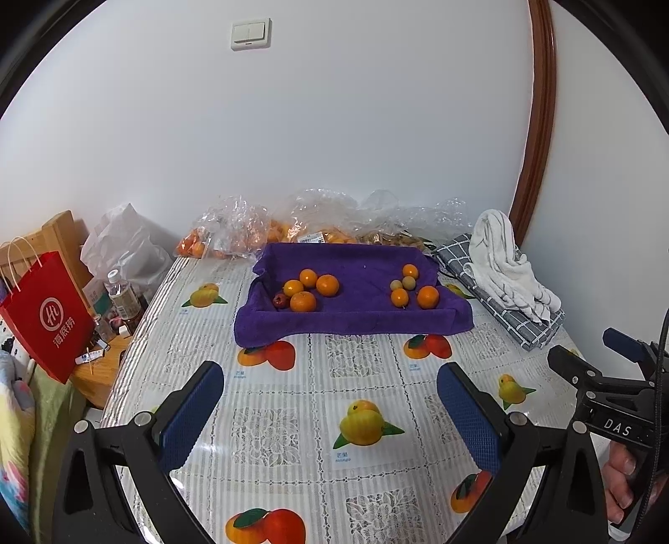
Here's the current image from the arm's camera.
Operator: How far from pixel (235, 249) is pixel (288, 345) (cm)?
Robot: 25.7
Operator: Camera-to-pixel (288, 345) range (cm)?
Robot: 36.8
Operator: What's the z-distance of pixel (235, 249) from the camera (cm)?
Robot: 50.8
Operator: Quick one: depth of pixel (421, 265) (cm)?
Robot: 51.7
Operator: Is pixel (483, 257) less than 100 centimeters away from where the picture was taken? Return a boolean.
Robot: true
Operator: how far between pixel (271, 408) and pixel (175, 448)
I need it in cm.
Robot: 24.6
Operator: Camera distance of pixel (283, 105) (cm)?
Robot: 45.9
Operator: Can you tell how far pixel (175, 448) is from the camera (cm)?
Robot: 6.0
